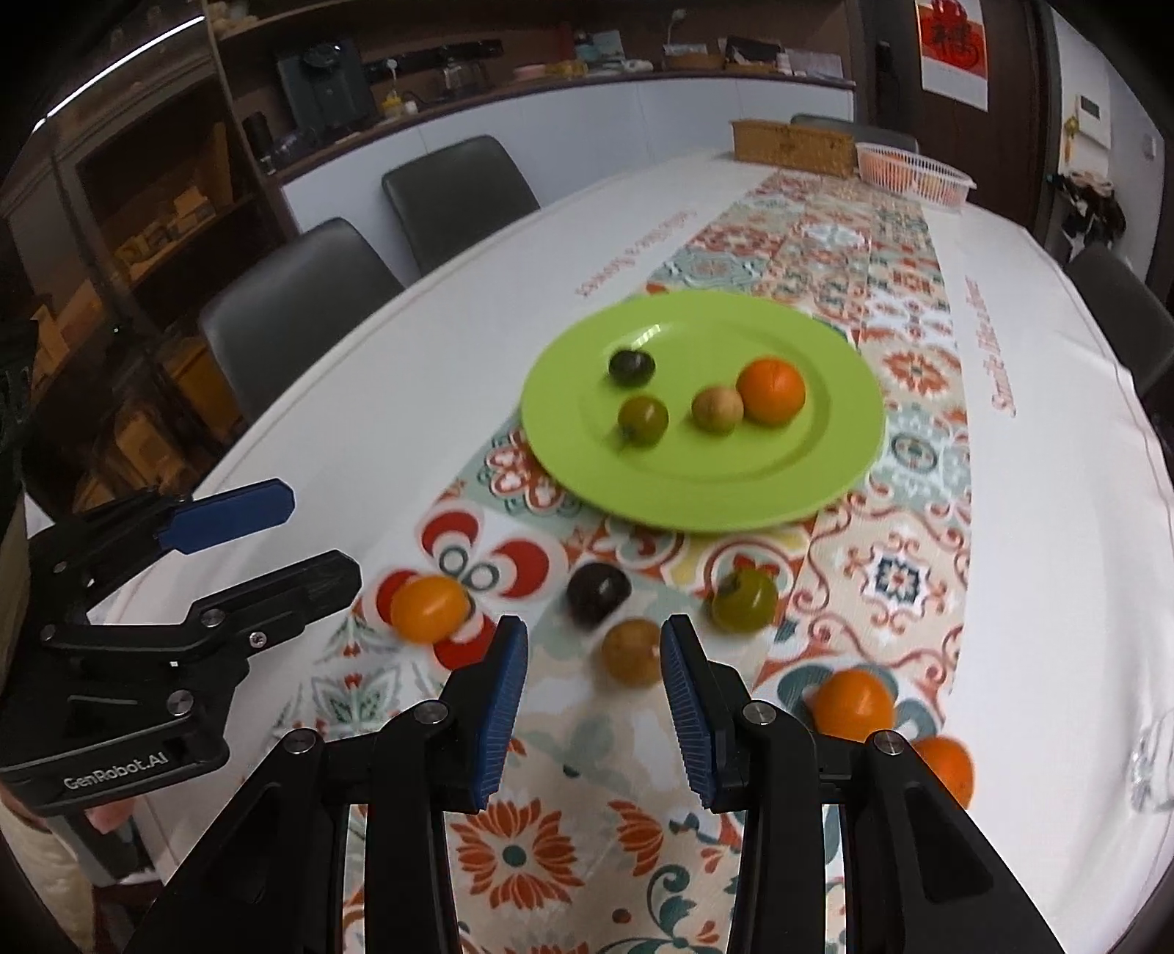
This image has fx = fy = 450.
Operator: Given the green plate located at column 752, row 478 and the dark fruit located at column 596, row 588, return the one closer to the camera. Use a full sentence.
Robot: When the green plate located at column 752, row 478 and the dark fruit located at column 596, row 588 are compared by distance to the camera, the closer is the dark fruit.
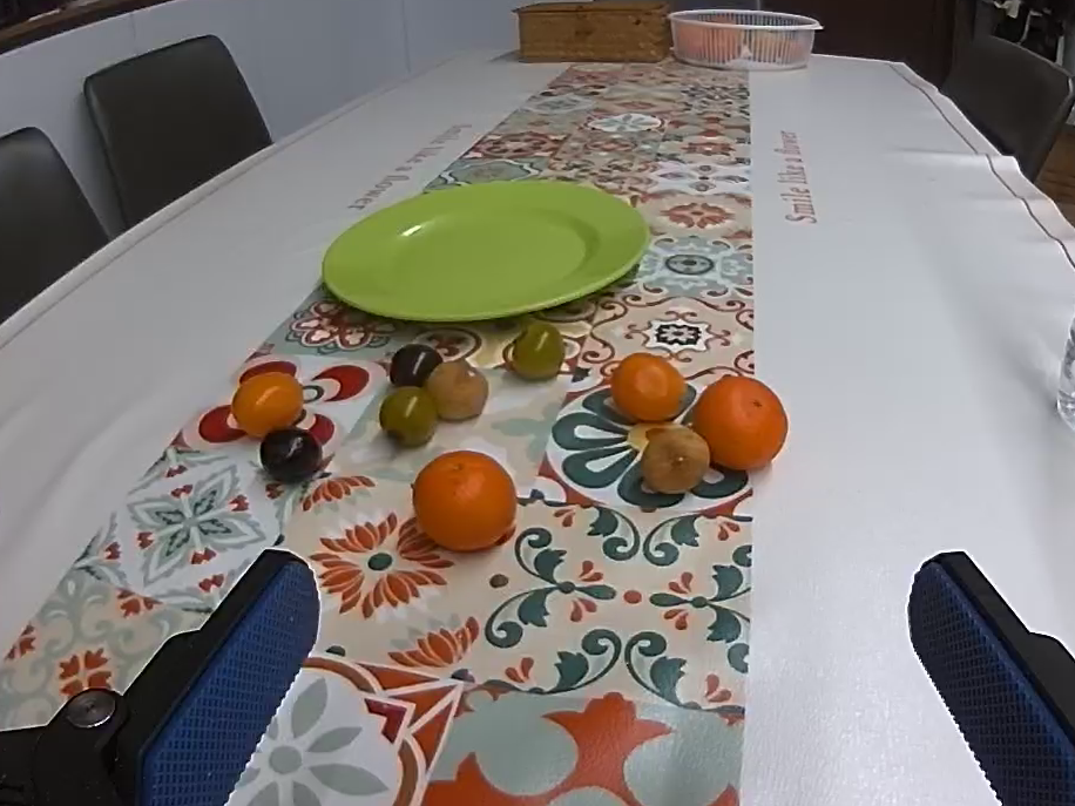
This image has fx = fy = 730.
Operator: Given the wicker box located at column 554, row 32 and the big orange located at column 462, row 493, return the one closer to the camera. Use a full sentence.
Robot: When the wicker box located at column 554, row 32 and the big orange located at column 462, row 493 are compared by distance to the camera, the closer is the big orange.
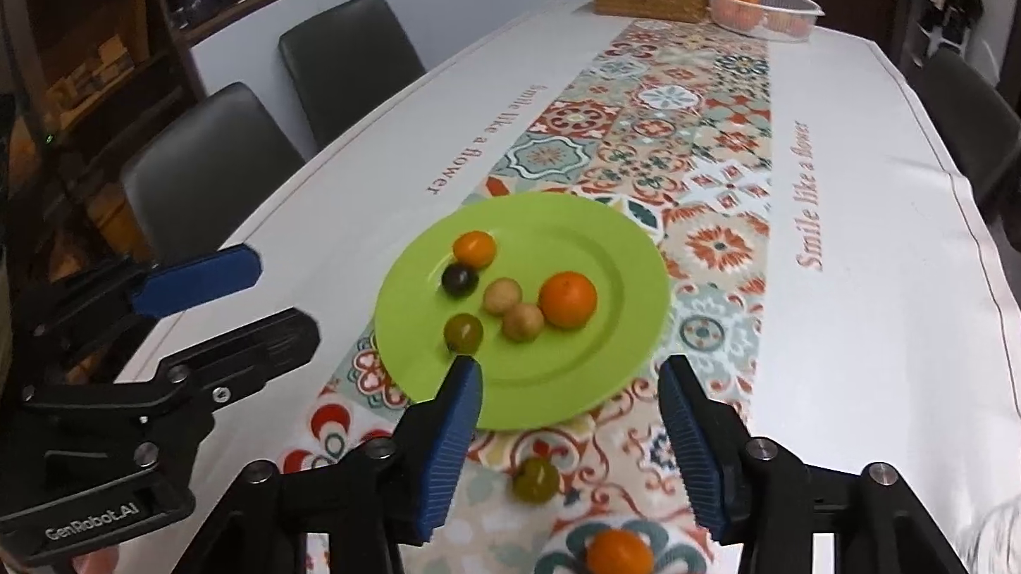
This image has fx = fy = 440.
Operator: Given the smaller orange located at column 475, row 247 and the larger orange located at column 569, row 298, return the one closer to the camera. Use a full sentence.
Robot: When the smaller orange located at column 475, row 247 and the larger orange located at column 569, row 298 are compared by distance to the camera, the closer is the larger orange.
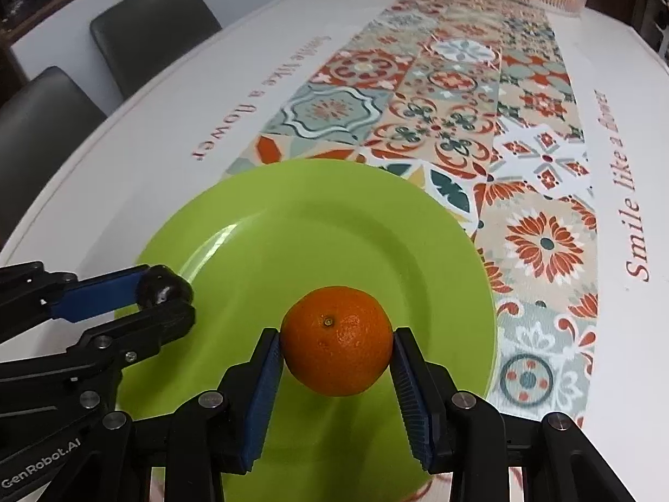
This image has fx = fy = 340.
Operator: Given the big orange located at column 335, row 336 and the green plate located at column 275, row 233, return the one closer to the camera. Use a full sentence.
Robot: When the big orange located at column 335, row 336 and the green plate located at column 275, row 233 are compared by distance to the camera, the closer is the big orange.
